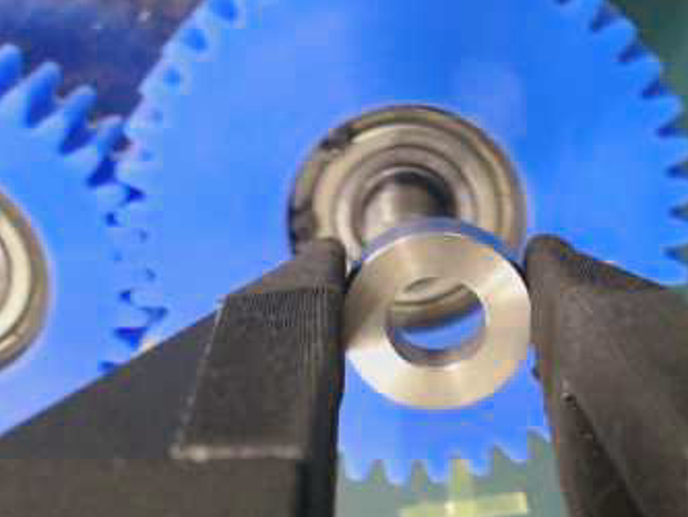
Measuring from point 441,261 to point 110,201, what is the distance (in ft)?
0.181

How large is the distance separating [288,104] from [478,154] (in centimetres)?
2.8

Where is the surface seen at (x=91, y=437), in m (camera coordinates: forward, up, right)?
(0.097, -0.013, -0.018)

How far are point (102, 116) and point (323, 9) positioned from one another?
0.203ft

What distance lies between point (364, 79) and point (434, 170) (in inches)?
0.66

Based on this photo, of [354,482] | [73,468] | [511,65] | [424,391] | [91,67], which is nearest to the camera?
[73,468]

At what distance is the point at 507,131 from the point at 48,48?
84 mm

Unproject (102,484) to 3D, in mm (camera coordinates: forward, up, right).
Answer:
(89, -15, -16)

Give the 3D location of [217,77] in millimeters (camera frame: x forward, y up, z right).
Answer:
(187, 25, -18)

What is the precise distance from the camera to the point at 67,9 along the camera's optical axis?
0.225 meters

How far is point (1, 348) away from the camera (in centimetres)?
20.4

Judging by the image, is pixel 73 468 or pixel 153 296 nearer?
pixel 73 468

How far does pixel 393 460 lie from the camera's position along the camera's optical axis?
20.8 cm

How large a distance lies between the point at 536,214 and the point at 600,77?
22 mm

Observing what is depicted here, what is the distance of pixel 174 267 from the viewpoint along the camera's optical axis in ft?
0.644

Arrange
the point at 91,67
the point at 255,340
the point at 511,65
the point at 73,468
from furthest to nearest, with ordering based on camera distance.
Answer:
the point at 91,67
the point at 511,65
the point at 255,340
the point at 73,468

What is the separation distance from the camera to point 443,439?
206 mm

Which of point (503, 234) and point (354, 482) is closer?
point (503, 234)

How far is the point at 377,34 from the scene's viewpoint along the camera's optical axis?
0.185 m

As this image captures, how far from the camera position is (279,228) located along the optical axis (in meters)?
0.195

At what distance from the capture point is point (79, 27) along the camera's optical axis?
0.226 meters

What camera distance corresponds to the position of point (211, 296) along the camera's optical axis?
198 millimetres
